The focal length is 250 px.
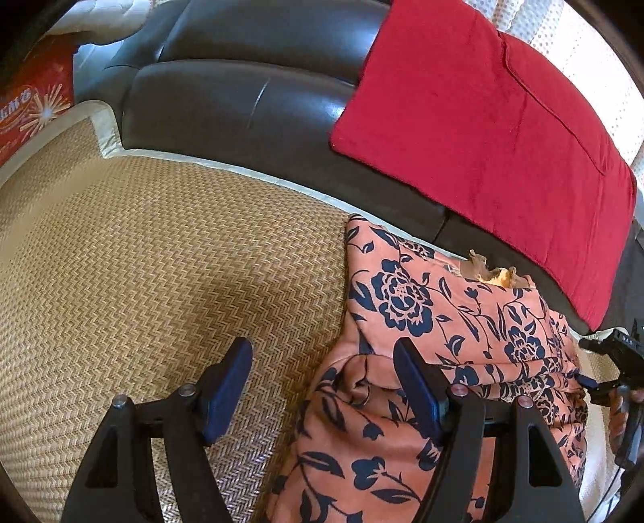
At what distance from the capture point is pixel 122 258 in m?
0.164

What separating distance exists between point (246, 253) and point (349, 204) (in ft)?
0.566

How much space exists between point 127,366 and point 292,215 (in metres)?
0.197

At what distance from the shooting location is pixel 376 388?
0.145 meters

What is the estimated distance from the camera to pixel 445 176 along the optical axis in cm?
27.4

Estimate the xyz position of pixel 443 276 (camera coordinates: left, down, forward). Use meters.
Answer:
(-0.131, 0.003, 0.240)

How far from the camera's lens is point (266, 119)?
0.887 feet

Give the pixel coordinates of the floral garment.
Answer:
[442, 322]

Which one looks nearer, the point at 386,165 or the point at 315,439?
the point at 315,439

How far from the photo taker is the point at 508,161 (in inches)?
9.84

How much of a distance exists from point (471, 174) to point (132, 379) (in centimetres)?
40.7

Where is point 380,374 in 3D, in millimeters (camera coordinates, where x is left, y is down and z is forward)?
(-38, 64, 146)

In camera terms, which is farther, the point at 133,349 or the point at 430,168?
the point at 430,168

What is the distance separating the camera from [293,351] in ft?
0.519

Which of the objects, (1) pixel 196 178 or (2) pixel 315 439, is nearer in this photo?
(2) pixel 315 439

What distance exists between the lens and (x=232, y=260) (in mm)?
188

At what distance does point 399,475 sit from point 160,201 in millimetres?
314

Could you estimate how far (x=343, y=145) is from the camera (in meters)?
0.274
